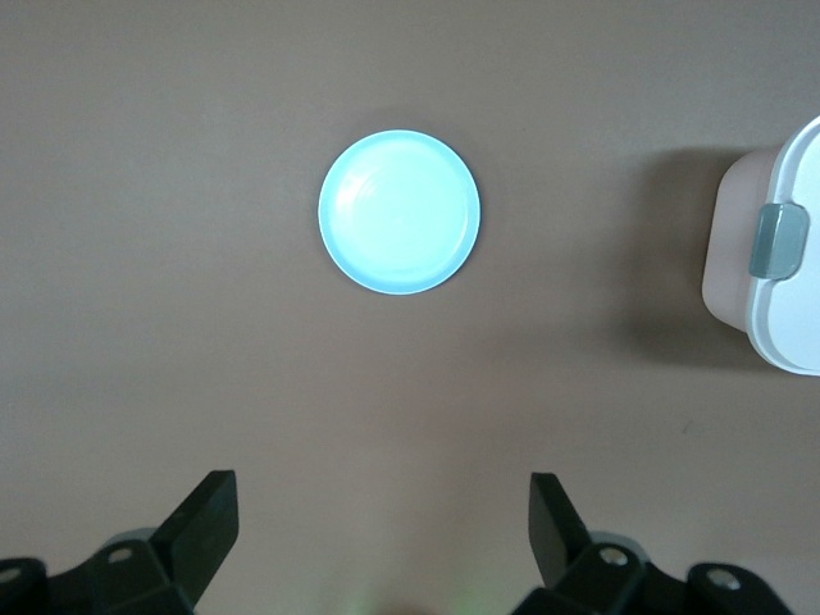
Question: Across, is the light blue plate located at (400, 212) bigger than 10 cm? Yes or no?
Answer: yes

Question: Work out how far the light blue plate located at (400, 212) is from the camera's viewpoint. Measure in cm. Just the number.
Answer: 58.0

